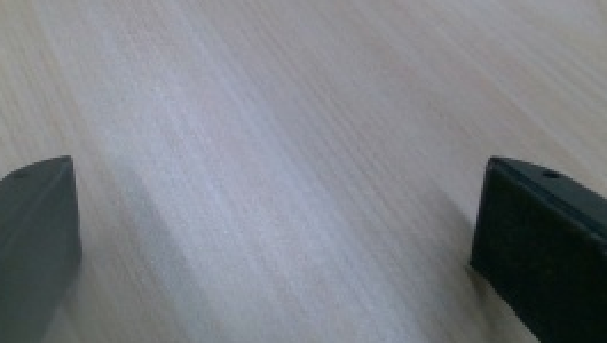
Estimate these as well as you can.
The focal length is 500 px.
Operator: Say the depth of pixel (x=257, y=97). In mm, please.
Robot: Around 119 mm.
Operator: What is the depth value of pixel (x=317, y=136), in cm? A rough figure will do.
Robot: It's about 12 cm away.
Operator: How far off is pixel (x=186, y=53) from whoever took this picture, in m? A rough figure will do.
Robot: Close to 0.12 m.
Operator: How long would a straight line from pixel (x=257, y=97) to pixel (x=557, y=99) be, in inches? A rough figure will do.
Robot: Around 3 in, point to point.
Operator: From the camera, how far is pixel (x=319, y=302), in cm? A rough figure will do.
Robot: Close to 10 cm.
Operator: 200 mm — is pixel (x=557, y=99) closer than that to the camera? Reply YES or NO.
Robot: YES
